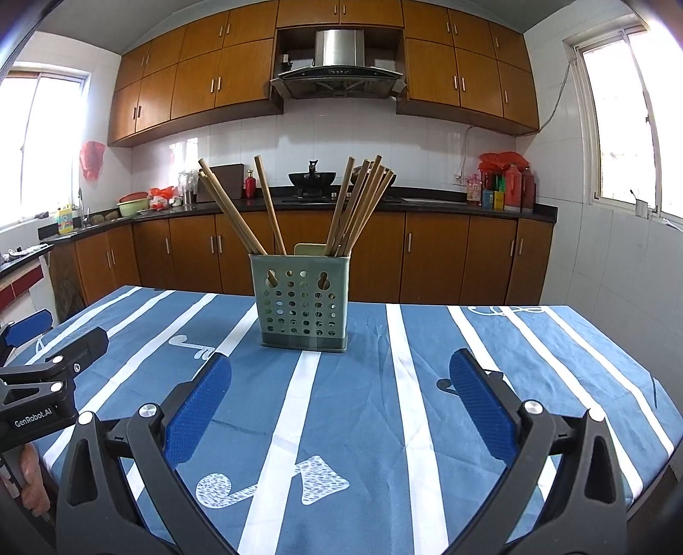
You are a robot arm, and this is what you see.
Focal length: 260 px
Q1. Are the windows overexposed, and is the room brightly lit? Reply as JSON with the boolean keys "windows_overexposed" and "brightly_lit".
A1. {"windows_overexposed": true, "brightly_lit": true}

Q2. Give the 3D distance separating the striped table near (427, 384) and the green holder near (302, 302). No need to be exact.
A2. ~0.20 metres

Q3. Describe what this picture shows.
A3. A gripper reaches over a blue and white striped tablecloth toward a perforated holder with chopsticks in it, in a kitchen with brown wooden cabinets.

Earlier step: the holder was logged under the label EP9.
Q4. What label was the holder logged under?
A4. The holder was logged under the label EP9.

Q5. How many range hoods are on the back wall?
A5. Just one

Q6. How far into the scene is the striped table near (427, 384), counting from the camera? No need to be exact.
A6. ~0.30 metres

